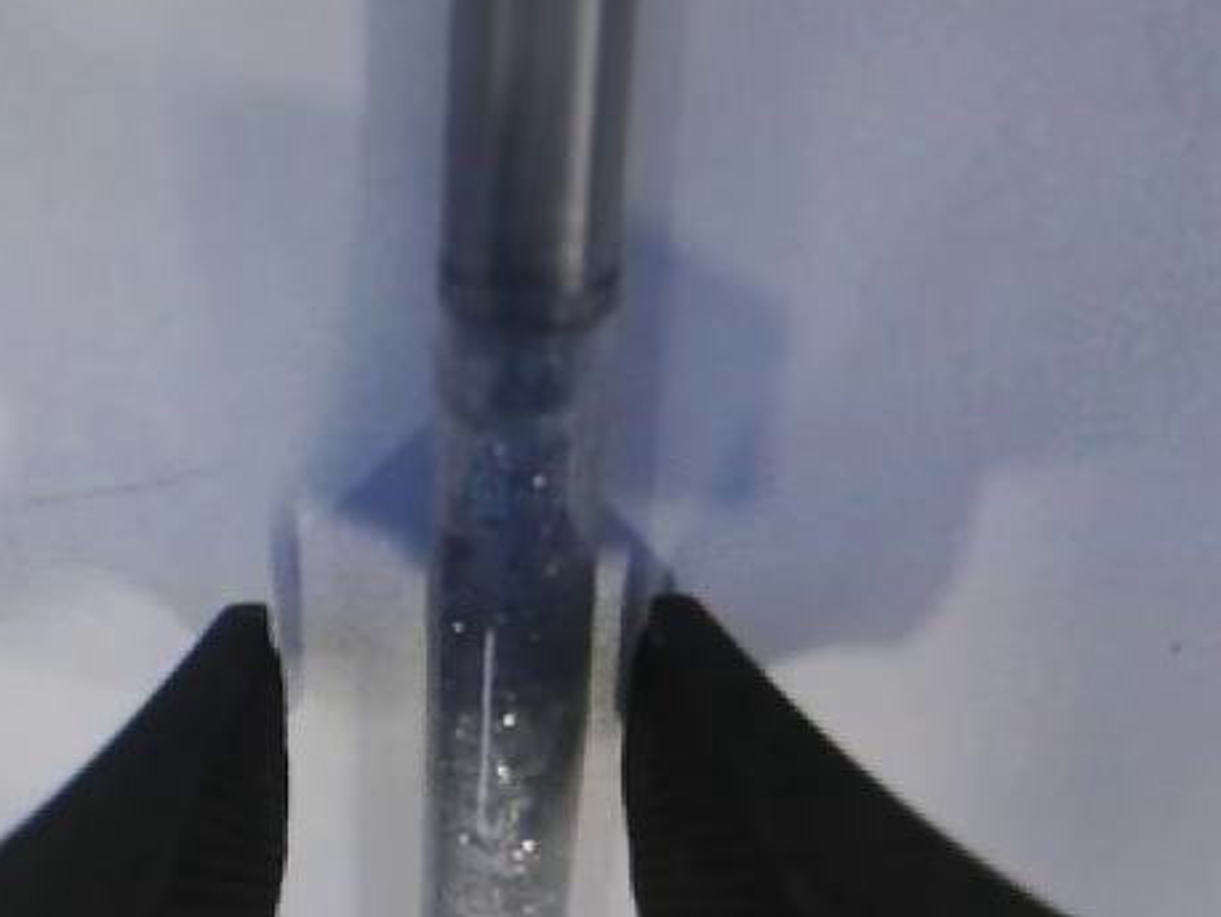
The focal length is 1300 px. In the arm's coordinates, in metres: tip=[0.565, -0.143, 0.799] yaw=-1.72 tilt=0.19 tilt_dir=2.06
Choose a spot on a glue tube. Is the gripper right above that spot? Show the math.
Glue tube: pixel (526, 574)
Spot straight below the gripper: (449, 638)
Gap right in the picture ≈ 0.007 m
Gap up in the picture ≈ 0.013 m
Picture right, in the arm's axes = (cos(yaw), sin(yaw)) = (cos(-1.72), sin(-1.72)) = (-0.149, -0.989)
Picture up, in the arm's axes = (-sin(yaw), cos(yaw)) = (0.989, -0.149)
Move = gap right * picture right + gap up * picture up = 0.007 * (-0.149, -0.989) + 0.013 * (0.989, -0.149) = (0.012, -0.009) m
New position = tip + move = (0.565, -0.143) + (0.012, -0.009) = (0.577, -0.152) m
Length of the move = sqrt(0.012^2 + (-0.009)^2) = 0.015 m
Lined up (within 0.02 m)? 0.015 < 0.02, so yes
